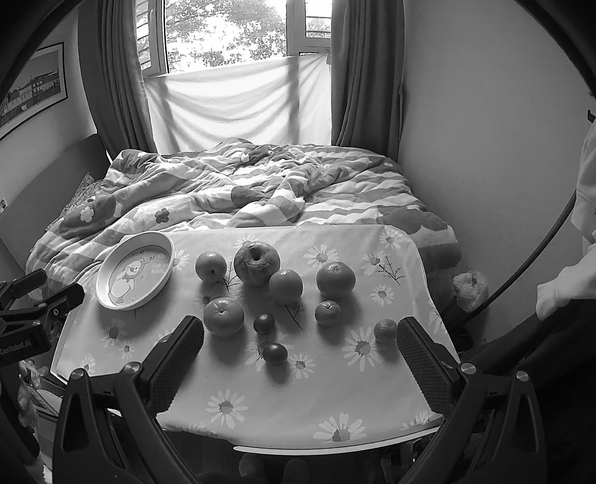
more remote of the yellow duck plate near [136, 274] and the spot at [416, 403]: yellow duck plate near [136, 274]
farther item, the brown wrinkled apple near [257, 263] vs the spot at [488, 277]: spot at [488, 277]
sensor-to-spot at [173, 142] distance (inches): 54.8
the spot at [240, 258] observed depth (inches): 13.3
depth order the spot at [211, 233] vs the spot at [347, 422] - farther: spot at [211, 233]
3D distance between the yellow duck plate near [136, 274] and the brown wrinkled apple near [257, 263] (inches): 10.8
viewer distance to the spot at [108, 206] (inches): 29.4
